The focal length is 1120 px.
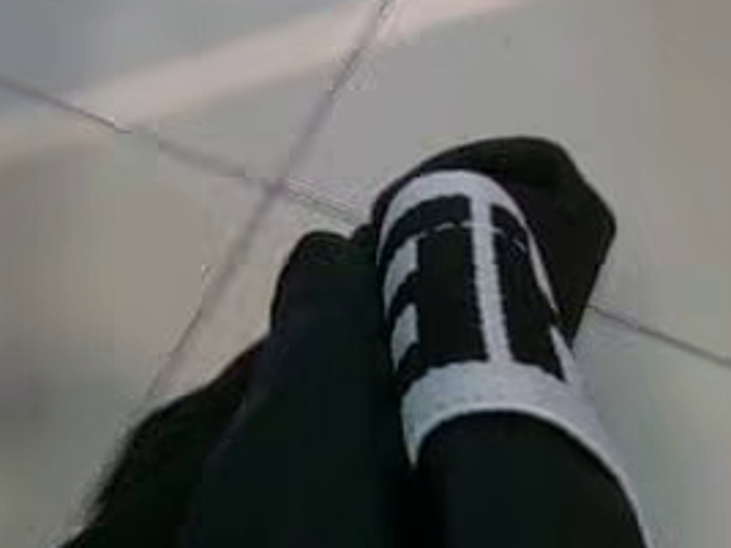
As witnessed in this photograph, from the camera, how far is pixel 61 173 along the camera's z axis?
94.7cm

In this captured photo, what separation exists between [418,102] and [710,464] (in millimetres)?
372

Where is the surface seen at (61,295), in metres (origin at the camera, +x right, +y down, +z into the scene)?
(-0.249, 0.017, 0.899)

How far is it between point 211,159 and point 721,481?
47.0 centimetres

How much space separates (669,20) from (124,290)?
20.86 inches

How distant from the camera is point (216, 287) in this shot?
0.892 meters

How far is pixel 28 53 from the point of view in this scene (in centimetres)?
100.5

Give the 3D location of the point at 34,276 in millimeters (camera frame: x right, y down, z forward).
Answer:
(-275, 1, 907)

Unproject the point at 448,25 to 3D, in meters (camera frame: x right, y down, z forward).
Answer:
(0.076, -0.226, 0.987)

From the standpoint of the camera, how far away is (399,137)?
0.941 meters

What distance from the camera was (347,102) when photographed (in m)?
0.960

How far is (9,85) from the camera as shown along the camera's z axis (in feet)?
3.252

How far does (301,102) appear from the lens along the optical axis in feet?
3.160

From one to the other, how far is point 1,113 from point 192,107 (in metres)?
0.178

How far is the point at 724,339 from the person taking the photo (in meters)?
0.849

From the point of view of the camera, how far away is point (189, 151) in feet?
3.111
